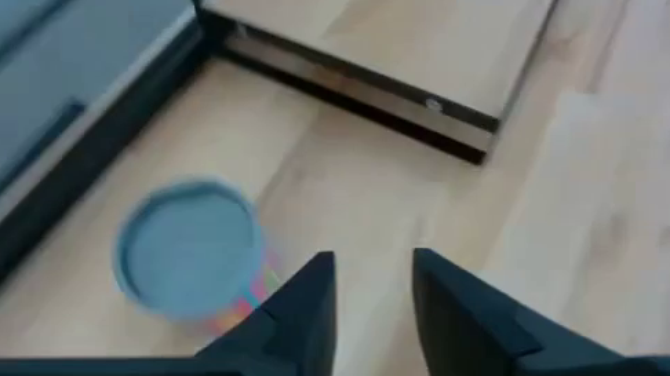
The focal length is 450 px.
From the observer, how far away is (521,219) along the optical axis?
251 millimetres

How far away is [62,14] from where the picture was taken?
1639mm

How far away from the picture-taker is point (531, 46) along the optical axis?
0.833ft

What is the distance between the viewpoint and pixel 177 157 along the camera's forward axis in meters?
0.282

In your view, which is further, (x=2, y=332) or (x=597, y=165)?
(x=597, y=165)

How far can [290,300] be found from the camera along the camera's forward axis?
0.251ft

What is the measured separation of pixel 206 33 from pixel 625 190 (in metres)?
0.283

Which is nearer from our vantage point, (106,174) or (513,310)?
(513,310)

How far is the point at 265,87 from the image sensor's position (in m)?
0.306

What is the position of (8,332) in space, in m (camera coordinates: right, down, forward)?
(-0.174, 0.077, 0.234)

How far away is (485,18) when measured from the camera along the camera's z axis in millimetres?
264

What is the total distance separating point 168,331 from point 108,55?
1.560 meters

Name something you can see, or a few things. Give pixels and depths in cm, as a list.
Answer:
- wooden plank (410, 8): 27.0 cm

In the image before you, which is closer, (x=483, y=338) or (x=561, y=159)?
(x=483, y=338)

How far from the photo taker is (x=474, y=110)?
23.4 centimetres

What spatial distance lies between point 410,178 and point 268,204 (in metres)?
0.086

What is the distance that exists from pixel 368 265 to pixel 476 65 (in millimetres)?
125

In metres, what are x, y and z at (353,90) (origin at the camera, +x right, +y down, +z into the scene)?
(0.012, -0.064, 0.294)
